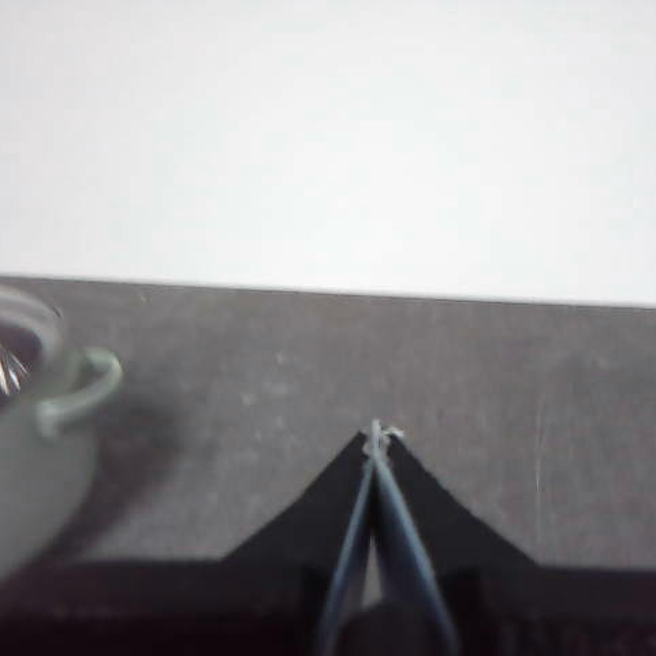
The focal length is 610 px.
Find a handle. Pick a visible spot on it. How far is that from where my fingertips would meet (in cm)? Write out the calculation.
Where the fingertips would meet: at (380, 445), depth ≈ 13.4 cm
Handle: at (64, 410), depth ≈ 37.1 cm
Ahead = object depth - fingertip depth = 37.1 - 13.4 = 23.7 cm
Right of the fingertips ≈ -18.9 cm
Down from the fingertips ≈ 2.5 cm
Total distance = √(ahead² + right² + down²) = √(23.7² + (-18.9)² + 2.5²) = 30.4 cm
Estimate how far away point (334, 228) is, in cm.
77.9
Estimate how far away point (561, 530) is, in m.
0.453
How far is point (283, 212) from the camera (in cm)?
77.3
